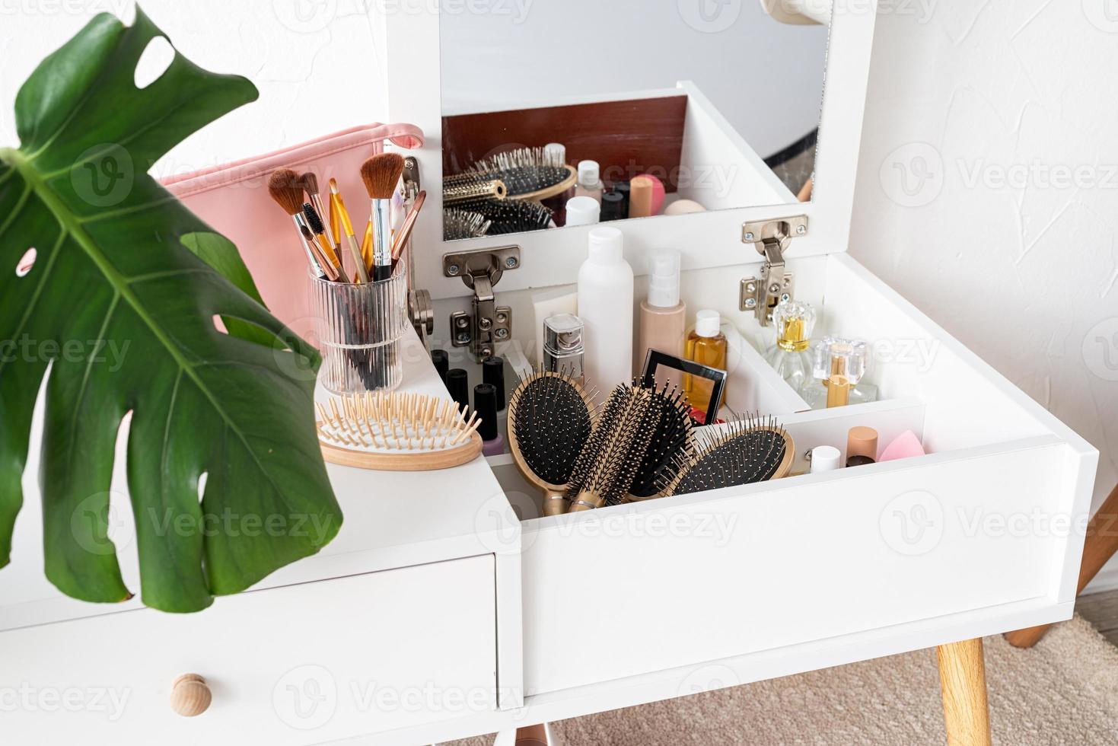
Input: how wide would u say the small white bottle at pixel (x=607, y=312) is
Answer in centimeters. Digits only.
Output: 4.7
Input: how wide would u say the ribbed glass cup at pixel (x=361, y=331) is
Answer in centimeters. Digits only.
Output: 6.8
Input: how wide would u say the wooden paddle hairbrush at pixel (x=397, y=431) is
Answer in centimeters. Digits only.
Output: 5.7
